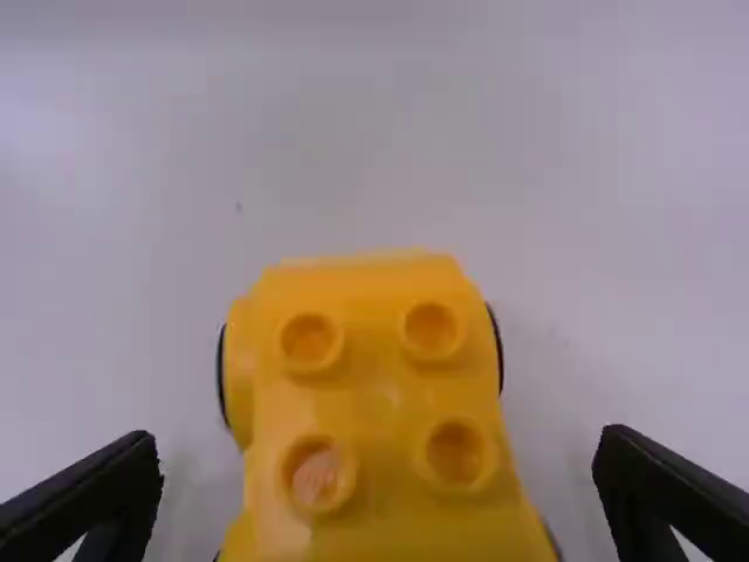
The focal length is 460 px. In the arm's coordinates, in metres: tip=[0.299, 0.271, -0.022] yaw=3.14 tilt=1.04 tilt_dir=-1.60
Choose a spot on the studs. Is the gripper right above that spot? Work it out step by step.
Studs: at (457, 450)
Going straight down, the gripper lands at: (379, 454)
Error right in the picture ≈ 0.009 m
Error up in the picture ≈ -0.008 m
Picture right, in the arm's axes = (cos(yaw), sin(yaw)) = (cos(3.14), sin(3.14)) = (-1.000, 0.002)
Picture up, in the arm's axes = (-sin(yaw), cos(yaw)) = (-0.002, -1.000)
Move = error right × picture right + error up × picture up = 0.009 × (-1.000, 0.002) + (-0.008) × (-0.002, -1.000) = (-0.009, 0.008) m
Goal = tip + move = (0.299, 0.271) + (-0.009, 0.008) = (0.290, 0.279) m
Length of the move = √((-0.009)² + 0.008²) = 0.012 m
Lined up (within 0.02 m)? 0.012 < 0.02, so yes
